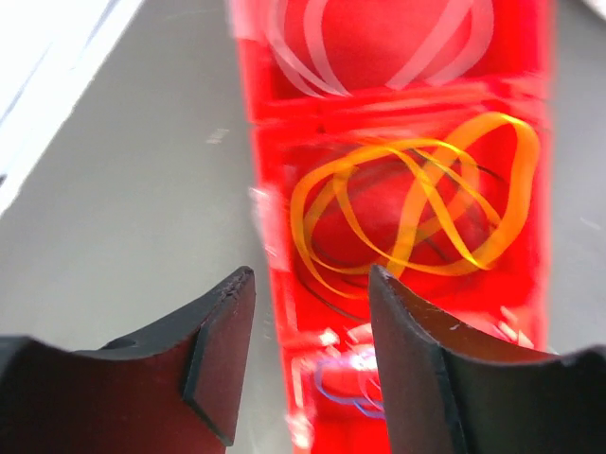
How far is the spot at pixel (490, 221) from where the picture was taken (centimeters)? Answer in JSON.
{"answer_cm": 25.4}
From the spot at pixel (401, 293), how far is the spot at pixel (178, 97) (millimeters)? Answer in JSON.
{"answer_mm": 217}
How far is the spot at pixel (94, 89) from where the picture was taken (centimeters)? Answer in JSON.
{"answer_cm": 25.4}
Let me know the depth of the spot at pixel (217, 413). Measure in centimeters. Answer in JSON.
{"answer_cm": 9.2}
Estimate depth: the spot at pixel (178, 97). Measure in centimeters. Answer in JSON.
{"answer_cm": 25.6}
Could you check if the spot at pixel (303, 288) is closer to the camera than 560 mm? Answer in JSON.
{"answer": true}
